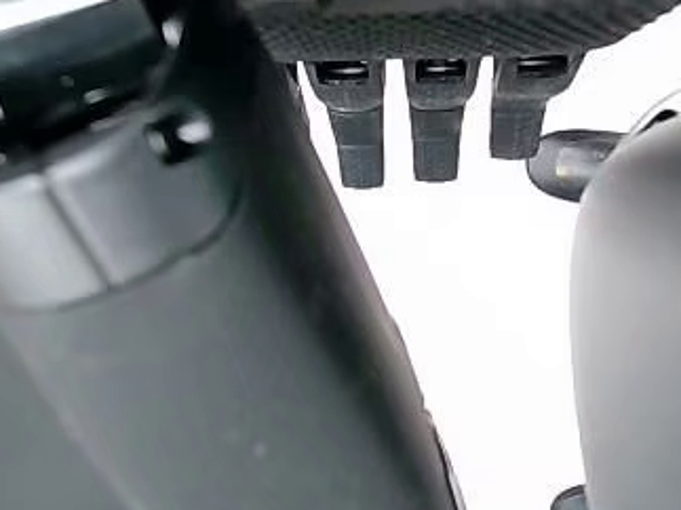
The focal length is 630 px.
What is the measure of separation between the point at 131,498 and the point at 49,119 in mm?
45

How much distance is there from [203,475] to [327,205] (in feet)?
0.113

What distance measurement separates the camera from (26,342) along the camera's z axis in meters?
0.064

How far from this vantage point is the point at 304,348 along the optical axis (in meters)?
0.070

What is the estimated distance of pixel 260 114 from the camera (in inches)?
2.49

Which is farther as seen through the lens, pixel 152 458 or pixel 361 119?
pixel 361 119

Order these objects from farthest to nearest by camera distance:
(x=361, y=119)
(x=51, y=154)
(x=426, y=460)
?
(x=361, y=119)
(x=426, y=460)
(x=51, y=154)

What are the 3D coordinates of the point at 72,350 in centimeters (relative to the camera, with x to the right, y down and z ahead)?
(-2.6, 0.9, 6.3)

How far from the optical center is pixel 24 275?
58 millimetres

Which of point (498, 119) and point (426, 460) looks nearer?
point (426, 460)

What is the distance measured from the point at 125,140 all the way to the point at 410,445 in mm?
55

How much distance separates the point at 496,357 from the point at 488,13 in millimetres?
589

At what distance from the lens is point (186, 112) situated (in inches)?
2.24

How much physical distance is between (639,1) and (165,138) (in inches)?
2.01

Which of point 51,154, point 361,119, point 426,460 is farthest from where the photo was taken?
point 361,119

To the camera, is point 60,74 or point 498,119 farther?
point 498,119

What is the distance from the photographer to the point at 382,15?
0.232 ft

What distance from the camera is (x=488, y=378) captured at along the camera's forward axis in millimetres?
629

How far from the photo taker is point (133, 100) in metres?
0.060

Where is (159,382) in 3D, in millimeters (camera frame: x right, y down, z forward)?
(-19, 13, 66)

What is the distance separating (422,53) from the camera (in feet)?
0.284

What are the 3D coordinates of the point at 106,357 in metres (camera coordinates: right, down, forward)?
(-0.023, 0.010, 0.064)

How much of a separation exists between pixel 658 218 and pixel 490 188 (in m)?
0.550
